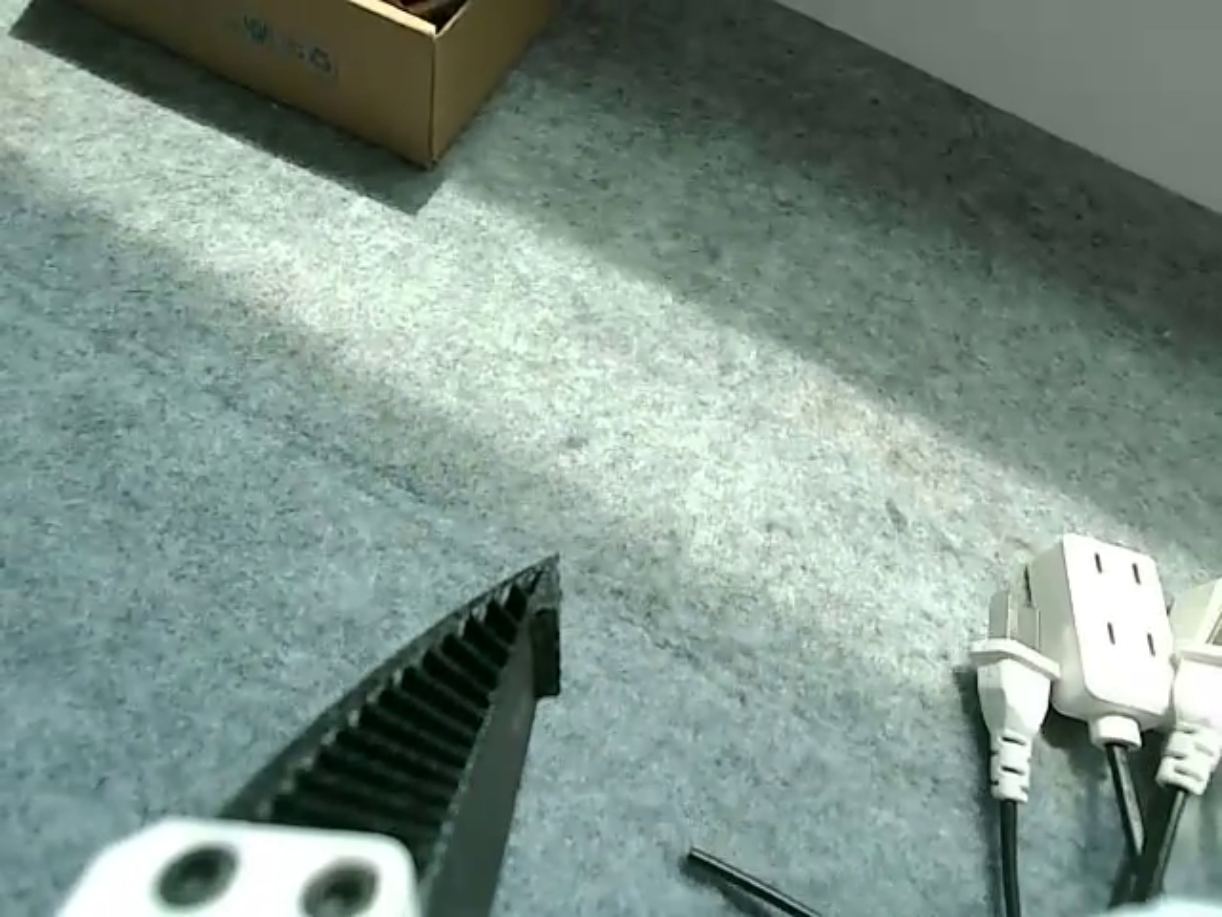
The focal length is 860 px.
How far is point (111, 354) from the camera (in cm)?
23.0
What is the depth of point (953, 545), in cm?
25.6
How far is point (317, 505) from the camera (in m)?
0.221
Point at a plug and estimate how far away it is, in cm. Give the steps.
Position in the image: (1096, 593)
Opposite edges: (1087, 537), (1124, 746)
Span in pixels = √((1124 − 1087)² + (746 − 537)²) = 212 px
Real span ≈ 5.6 cm
Depth = focal length × real span ÷ span in pixels = 860 × 5.6 ÷ 212 = 22.7 cm
